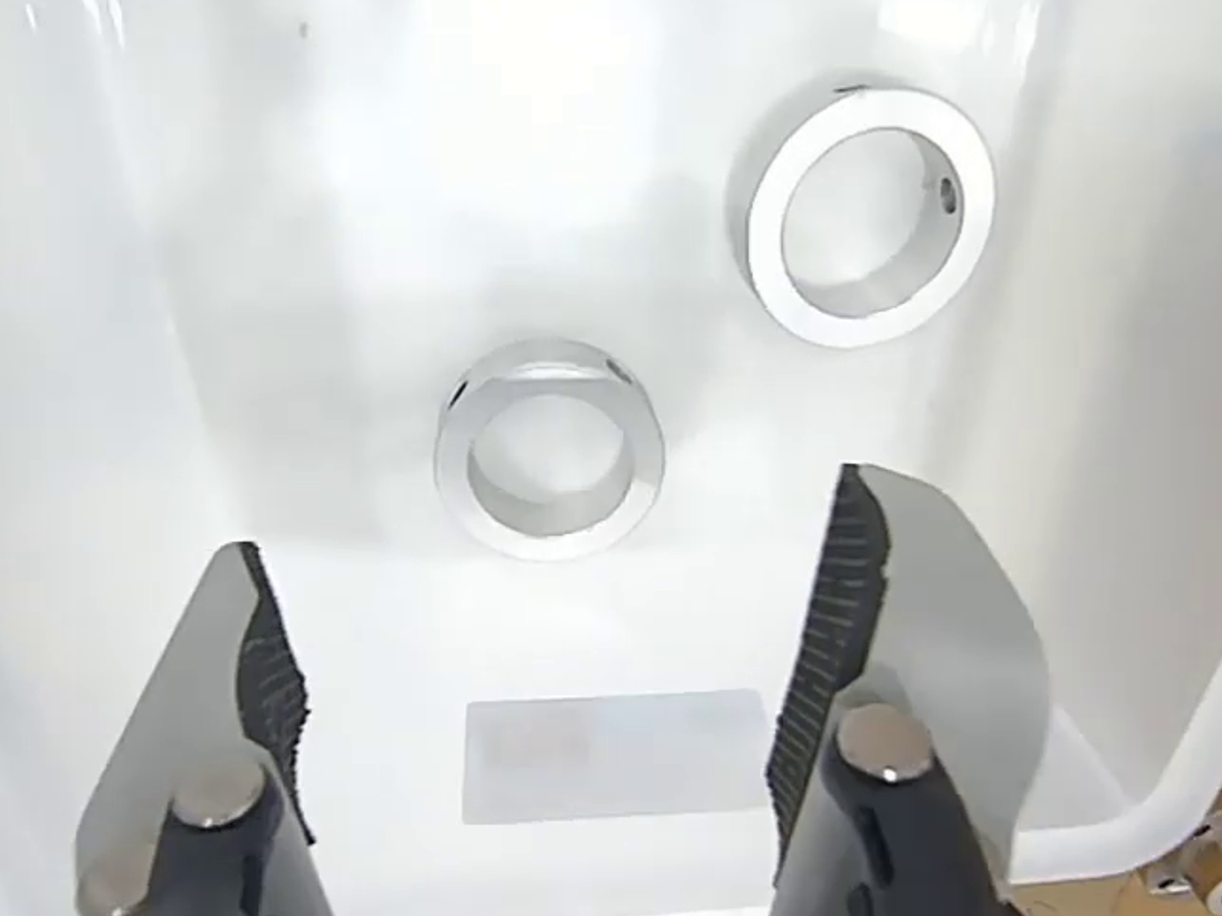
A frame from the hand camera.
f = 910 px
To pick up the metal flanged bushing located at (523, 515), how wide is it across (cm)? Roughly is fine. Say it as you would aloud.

Five centimetres.

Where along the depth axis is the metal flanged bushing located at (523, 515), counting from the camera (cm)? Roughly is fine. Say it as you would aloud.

Twenty-two centimetres.

